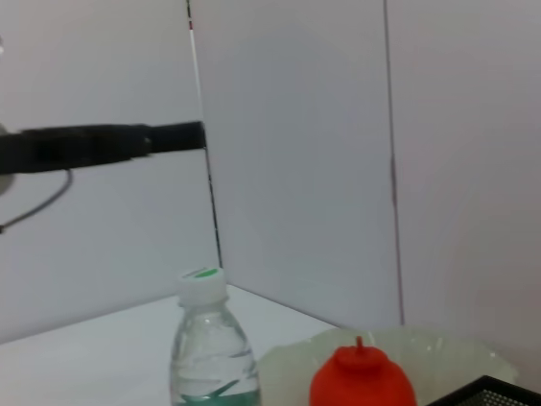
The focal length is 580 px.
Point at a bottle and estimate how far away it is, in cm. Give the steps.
Position in the image: (216, 385)
Edges: (170, 372), (254, 362)
Size in pixels = √((254 - 170)² + (372 - 362)²) = 85 px
Real size ≈ 5.4 cm
Distance from the camera = focal length · real size / size in pixels = 580 · 5.4 / 85 = 36.8 cm
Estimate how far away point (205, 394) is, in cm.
36.3
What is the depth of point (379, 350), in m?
0.472
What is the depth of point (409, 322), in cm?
61.2
